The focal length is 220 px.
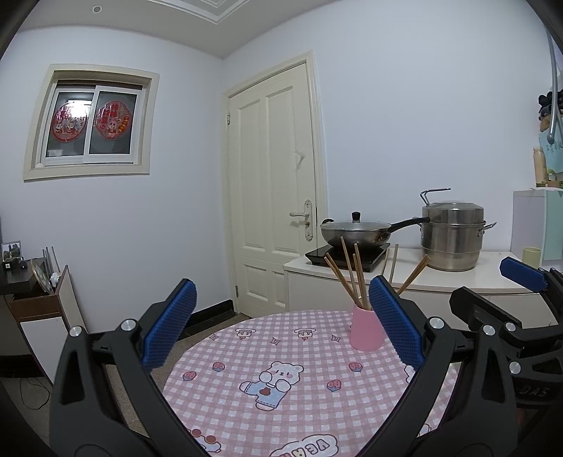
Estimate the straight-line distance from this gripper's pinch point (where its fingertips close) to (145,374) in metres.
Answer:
0.098

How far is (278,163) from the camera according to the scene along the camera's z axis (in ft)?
4.772

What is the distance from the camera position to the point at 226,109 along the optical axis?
5.773 feet

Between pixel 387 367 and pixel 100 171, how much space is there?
1.719m

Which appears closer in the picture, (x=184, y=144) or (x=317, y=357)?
(x=317, y=357)

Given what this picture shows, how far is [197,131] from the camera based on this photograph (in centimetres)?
164.2

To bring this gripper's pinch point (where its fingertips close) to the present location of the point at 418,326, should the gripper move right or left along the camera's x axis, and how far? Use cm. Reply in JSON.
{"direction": "right", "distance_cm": 5.3}

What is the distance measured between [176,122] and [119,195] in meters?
0.741

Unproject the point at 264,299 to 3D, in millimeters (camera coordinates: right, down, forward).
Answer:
(-156, 663, 1655)

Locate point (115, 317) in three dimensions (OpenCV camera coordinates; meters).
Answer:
(-1.198, 0.719, 1.080)

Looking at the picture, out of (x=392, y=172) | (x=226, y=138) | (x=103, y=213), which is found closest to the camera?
(x=392, y=172)

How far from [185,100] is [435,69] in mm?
1826

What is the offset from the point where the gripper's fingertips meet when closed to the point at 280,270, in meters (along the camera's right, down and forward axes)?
(-0.018, 0.342, 1.383)

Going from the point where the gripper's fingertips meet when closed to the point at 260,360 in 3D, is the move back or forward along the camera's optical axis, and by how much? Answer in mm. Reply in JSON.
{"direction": "forward", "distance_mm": 247}

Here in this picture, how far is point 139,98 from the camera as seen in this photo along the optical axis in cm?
126.7

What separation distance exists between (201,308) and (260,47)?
2.335 meters

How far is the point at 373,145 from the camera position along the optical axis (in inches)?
41.30

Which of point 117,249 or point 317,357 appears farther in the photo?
point 117,249

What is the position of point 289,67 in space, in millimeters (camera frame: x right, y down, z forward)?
(45, -1088, 1316)

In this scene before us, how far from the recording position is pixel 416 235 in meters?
0.952

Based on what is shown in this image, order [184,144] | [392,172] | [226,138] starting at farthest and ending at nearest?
[226,138] > [184,144] > [392,172]

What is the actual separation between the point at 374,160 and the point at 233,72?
1588mm

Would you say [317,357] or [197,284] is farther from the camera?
[197,284]

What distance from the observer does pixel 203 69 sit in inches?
63.44

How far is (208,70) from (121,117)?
3.140 feet

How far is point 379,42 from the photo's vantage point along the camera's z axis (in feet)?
2.971

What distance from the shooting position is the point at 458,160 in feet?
2.538
